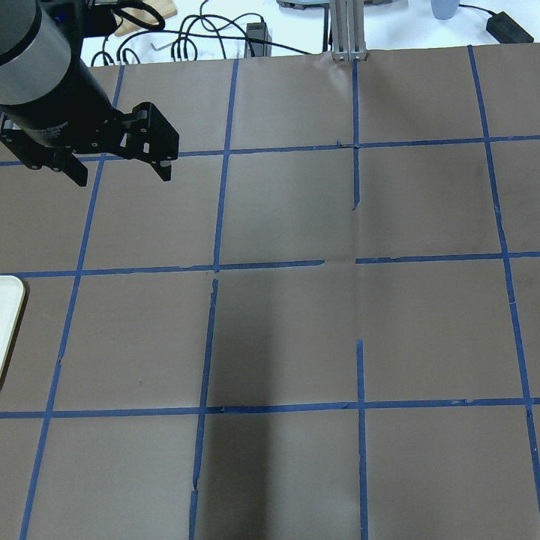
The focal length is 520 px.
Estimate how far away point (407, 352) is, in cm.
81.3
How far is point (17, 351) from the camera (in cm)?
85.1
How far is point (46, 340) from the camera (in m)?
0.86
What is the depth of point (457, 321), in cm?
83.2
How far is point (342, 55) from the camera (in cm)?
104.8
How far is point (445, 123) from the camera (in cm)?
99.1
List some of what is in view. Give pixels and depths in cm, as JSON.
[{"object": "black power adapter", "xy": [501, 26], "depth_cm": 116.4}, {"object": "blue cup on desk", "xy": [444, 10], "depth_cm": 119.1}, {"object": "aluminium frame post", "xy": [348, 20], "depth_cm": 97.7}]
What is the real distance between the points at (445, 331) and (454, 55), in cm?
58.0
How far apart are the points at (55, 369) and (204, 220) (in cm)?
34.0
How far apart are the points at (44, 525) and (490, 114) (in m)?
0.99
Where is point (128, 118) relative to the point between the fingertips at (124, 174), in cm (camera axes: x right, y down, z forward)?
4.5, -3.2, -9.7
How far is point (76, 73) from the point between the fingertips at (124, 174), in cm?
16.8
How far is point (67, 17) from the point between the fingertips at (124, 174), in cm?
16.9
